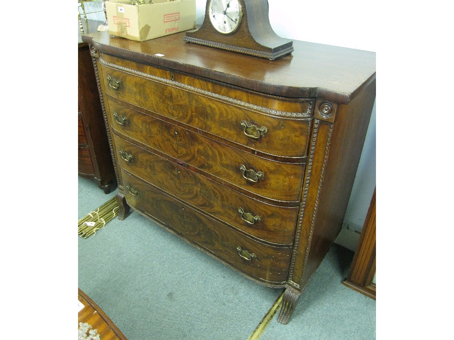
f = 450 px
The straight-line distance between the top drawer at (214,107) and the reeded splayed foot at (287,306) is 0.9 meters.
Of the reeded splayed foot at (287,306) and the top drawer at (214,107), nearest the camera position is the top drawer.
